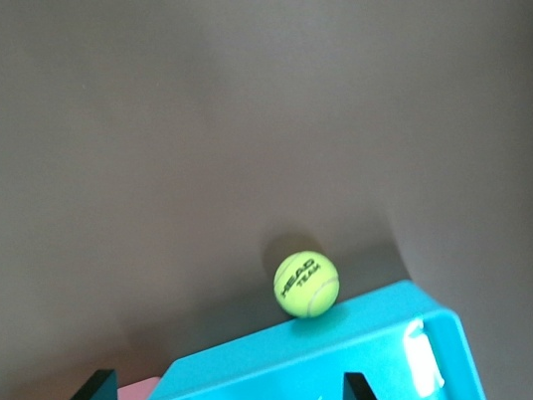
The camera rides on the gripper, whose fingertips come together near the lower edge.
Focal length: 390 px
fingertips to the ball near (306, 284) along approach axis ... 8.3 inches
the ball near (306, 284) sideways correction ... 2.3 inches right
